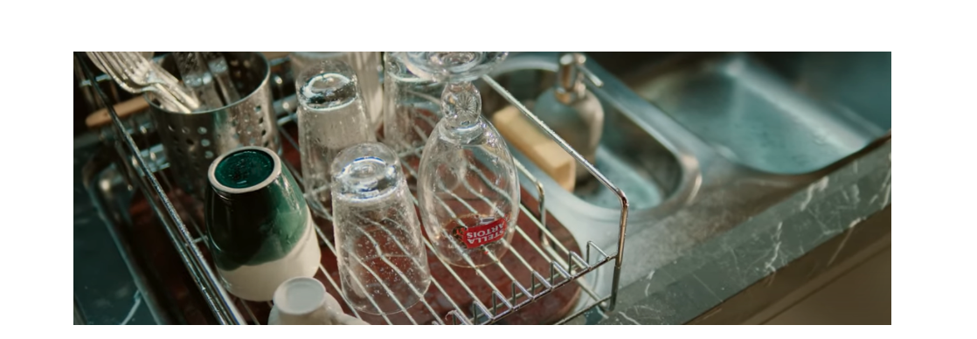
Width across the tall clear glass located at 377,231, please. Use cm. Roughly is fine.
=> 6 cm
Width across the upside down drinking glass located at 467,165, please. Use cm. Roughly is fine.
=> 7 cm
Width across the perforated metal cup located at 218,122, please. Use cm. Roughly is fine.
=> 11 cm
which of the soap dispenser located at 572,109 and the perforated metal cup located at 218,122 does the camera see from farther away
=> the soap dispenser
